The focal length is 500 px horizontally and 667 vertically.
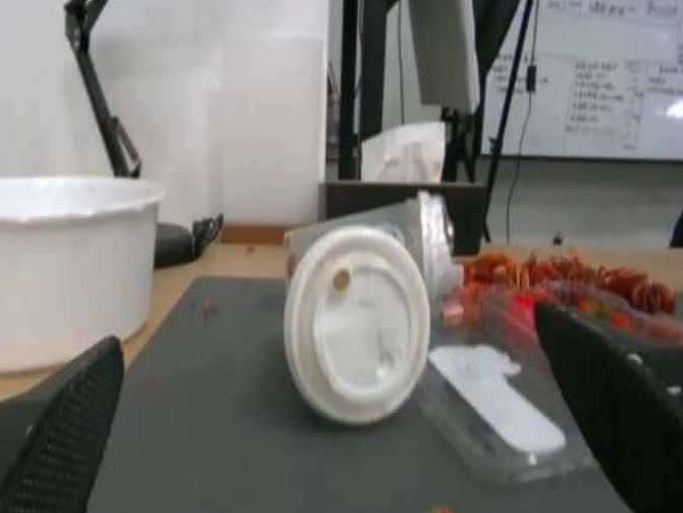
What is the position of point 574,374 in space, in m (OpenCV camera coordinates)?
(0.048, 0.019, 0.109)

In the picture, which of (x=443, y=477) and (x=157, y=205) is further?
(x=157, y=205)

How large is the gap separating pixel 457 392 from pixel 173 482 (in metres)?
0.193

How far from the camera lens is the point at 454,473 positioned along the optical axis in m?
0.266

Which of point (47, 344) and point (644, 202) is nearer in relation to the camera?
point (47, 344)

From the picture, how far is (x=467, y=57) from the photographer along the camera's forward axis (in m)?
1.279

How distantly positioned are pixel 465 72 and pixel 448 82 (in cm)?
11.3

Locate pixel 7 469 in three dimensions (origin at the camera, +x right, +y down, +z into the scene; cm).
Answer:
(-5.1, 2.4, 6.9)

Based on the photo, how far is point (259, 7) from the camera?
2.480 ft

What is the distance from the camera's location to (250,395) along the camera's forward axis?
1.079ft

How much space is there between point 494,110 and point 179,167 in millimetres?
2054

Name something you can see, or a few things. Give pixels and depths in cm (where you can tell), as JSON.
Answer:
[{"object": "white bowl", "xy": [14, 267], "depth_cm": 31.0}, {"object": "clear tray", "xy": [498, 409]}, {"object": "white-lidded cup", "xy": [357, 324], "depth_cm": 29.0}]

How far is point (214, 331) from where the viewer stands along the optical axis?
427mm

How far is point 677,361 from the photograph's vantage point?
3.69 inches

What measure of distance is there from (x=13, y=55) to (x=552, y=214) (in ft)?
8.597

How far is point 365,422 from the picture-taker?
30.6 centimetres

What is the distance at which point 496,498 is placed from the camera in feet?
0.826

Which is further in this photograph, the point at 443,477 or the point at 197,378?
the point at 197,378
